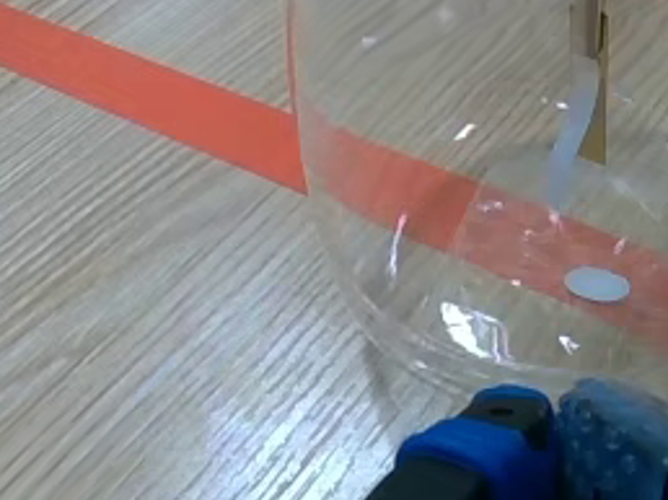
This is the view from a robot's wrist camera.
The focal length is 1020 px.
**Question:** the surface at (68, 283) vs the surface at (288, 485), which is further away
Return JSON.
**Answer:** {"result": "surface at (68, 283)"}

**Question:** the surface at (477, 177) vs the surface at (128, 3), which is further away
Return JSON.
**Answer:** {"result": "surface at (128, 3)"}

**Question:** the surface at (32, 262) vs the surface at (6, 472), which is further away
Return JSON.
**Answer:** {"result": "surface at (32, 262)"}

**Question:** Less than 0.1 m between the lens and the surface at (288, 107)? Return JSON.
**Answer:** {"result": false}

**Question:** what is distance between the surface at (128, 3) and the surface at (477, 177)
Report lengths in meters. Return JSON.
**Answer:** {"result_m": 0.124}

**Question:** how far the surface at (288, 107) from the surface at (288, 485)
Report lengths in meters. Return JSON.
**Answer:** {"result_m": 0.104}

